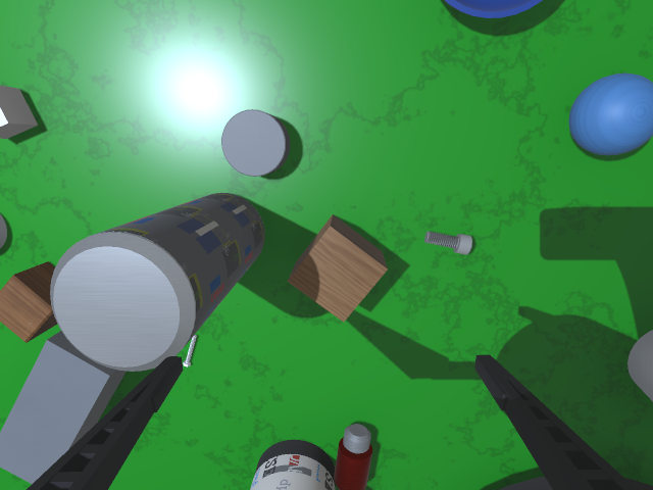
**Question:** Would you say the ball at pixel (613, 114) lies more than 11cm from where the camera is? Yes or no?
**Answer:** Yes

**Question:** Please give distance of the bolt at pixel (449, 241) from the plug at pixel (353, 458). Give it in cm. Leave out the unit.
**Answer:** 16.2

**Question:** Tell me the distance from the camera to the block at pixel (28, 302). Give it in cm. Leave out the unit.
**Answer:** 25.6

